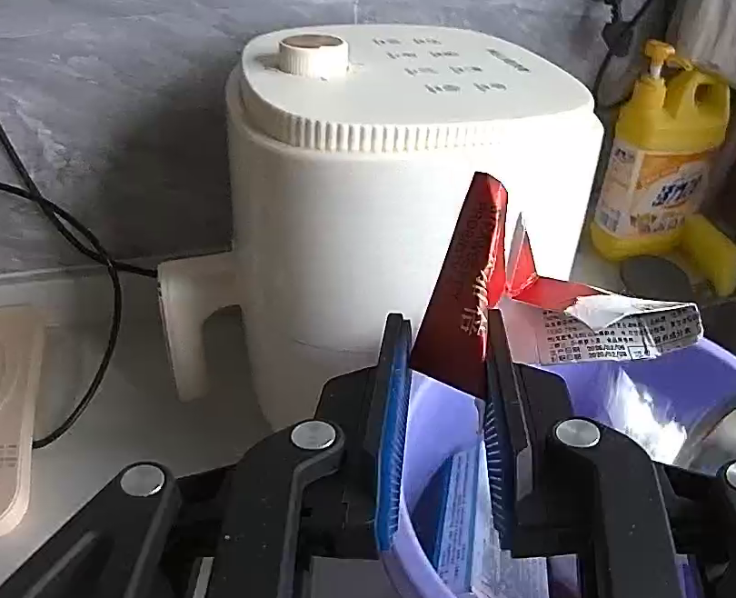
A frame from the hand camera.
Not the pixel distance, the real one: how far is the spot at (124, 447) from the spot at (103, 198)?
1: 44 cm
2: 9 cm
3: 20 cm
3: 20 cm

How much deeper does the spot at (471, 559) sit in the image than the spot at (633, 312)?
1: 8 cm
2: 17 cm
3: 4 cm
4: 2 cm
1: 8 cm

Compute the depth of the spot at (12, 169) in camera coordinates.
1: 84 cm
2: 57 cm
3: 39 cm
4: 26 cm
3: 39 cm

